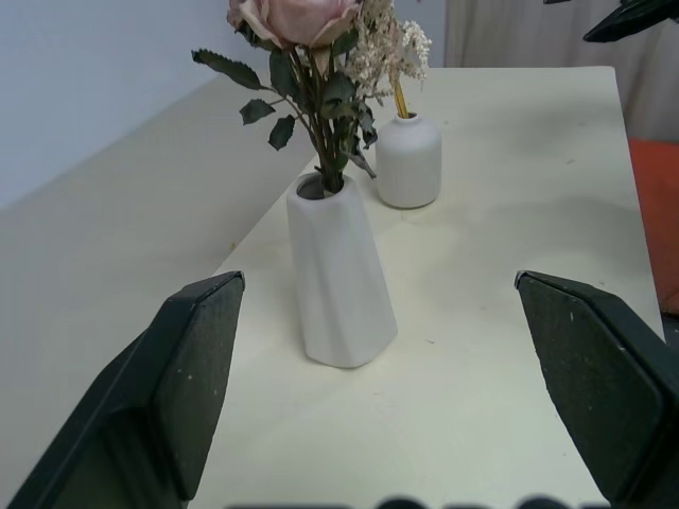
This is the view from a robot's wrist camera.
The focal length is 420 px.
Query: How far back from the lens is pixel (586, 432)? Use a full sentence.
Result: From the viewpoint of this photo, pixel (586, 432) is 0.075 metres away.
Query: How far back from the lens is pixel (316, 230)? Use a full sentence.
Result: From the viewpoint of this photo, pixel (316, 230) is 0.253 metres away.
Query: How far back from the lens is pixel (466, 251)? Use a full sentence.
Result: From the viewpoint of this photo, pixel (466, 251) is 0.396 metres away.
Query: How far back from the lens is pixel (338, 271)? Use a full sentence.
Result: From the viewpoint of this photo, pixel (338, 271) is 0.262 metres away.
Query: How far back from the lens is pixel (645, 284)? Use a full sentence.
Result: From the viewpoint of this photo, pixel (645, 284) is 0.341 metres away.
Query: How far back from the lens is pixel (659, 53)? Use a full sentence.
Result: From the viewpoint of this photo, pixel (659, 53) is 0.896 metres away.
